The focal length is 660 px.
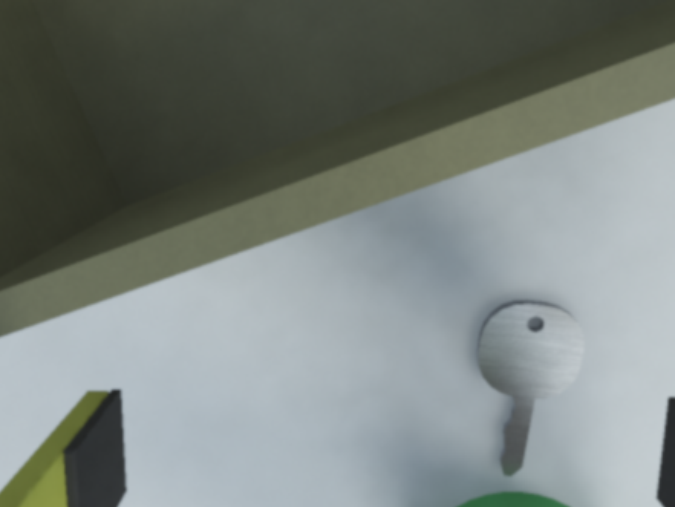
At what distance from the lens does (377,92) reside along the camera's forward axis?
14.3 cm

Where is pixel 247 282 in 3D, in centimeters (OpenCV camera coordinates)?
(-2.2, 0.7, 16.2)

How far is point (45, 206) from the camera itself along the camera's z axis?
0.12m

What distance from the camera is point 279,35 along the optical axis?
141mm

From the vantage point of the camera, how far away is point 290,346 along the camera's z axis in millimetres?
166

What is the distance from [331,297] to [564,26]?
8.0 cm

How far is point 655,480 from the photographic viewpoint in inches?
6.60

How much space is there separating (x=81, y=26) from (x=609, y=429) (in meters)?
0.16

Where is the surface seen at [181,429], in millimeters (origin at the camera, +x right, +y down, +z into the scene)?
(-41, 47, 176)

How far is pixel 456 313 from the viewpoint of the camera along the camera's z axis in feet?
0.52

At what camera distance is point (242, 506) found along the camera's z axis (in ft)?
0.60

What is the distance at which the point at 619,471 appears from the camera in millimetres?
168

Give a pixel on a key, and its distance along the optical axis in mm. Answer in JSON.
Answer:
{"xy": [527, 363], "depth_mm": 158}

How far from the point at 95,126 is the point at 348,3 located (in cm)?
6.4

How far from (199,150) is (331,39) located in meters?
0.04
